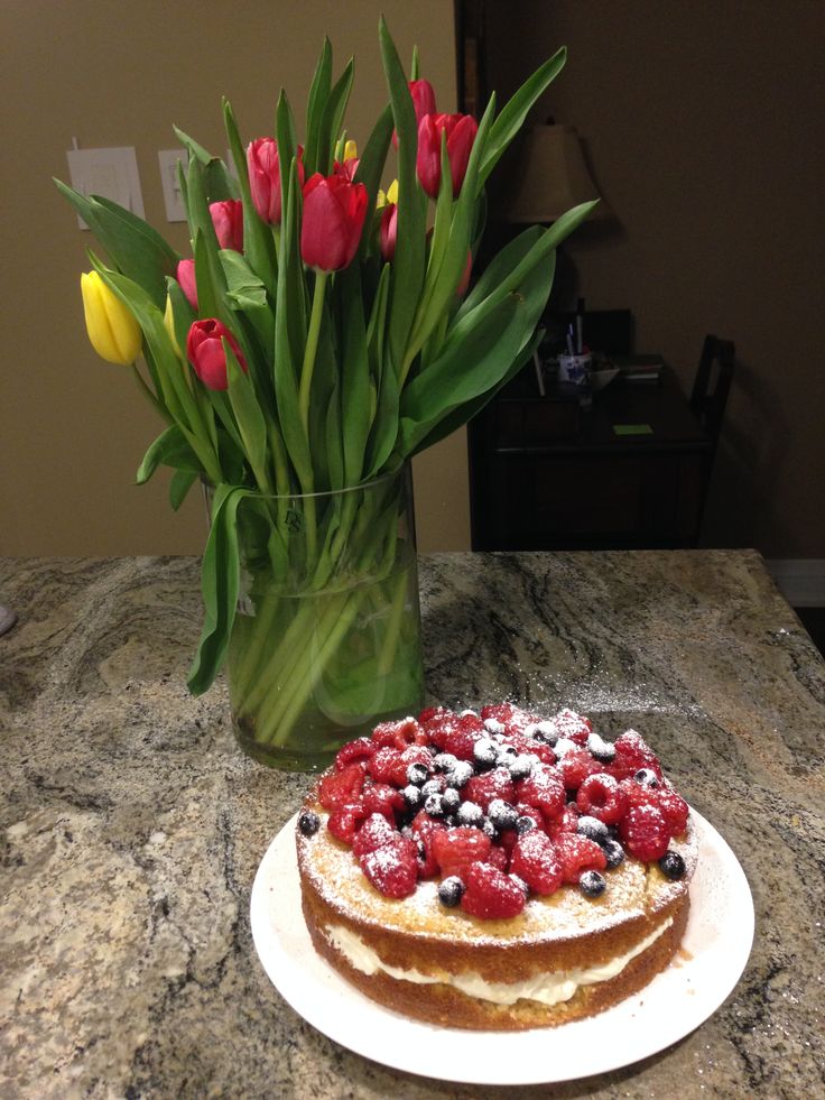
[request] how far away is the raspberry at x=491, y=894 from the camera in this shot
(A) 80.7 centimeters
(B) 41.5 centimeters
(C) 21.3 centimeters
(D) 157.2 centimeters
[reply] (A) 80.7 centimeters
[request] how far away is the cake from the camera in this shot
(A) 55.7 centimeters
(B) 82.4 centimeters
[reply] (B) 82.4 centimeters
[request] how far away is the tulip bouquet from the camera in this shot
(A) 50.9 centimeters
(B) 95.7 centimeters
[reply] (B) 95.7 centimeters
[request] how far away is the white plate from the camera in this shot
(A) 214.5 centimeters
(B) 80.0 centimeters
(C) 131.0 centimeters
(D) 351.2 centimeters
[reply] (B) 80.0 centimeters
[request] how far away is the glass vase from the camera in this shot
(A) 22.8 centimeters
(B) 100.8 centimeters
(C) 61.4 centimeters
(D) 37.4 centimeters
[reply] (B) 100.8 centimeters
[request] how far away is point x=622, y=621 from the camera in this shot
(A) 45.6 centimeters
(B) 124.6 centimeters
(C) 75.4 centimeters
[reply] (B) 124.6 centimeters
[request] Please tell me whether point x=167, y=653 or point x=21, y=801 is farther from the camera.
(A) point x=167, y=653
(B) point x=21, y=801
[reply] (A) point x=167, y=653
